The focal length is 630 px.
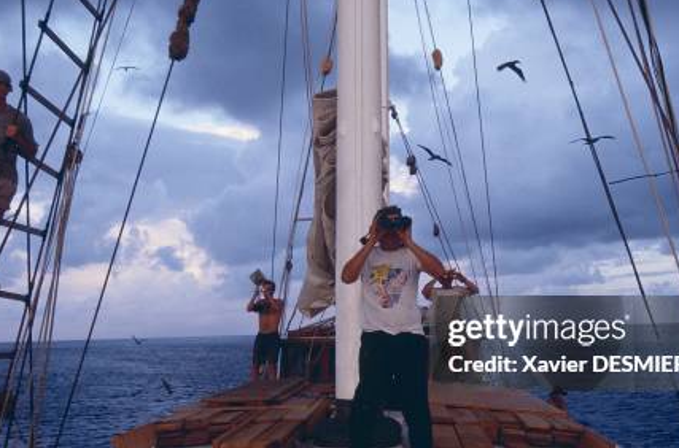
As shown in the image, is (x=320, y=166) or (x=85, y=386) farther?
(x=85, y=386)

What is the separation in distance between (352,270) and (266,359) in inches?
314

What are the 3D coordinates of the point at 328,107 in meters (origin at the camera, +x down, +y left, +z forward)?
(-1.19, 0.11, 6.42)

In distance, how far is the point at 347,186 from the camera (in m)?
5.28

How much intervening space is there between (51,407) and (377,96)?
2179 inches

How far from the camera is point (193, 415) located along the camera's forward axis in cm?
533

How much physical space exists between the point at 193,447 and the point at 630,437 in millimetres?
29751

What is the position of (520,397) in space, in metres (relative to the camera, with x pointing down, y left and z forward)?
(1.73, -1.80, 6.22)

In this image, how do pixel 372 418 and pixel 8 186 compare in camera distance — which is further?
pixel 8 186

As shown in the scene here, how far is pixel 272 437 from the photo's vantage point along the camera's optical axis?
425 centimetres

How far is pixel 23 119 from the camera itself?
6207 mm

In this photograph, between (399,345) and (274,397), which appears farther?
(274,397)

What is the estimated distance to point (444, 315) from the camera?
12.3m

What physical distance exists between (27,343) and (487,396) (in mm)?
4427

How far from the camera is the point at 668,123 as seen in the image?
5105 millimetres

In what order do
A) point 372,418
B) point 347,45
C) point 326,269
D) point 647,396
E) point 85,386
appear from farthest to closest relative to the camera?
point 85,386 > point 647,396 > point 326,269 > point 347,45 > point 372,418

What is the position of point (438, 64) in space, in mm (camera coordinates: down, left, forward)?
(-2236, -1383, 8855)

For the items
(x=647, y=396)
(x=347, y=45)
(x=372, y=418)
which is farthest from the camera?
(x=647, y=396)

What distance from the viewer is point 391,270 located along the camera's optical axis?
14.6 feet

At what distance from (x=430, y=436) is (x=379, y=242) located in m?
1.40

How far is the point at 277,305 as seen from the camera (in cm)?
1190

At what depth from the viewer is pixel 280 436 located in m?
4.31

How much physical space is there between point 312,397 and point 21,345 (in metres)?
2.89
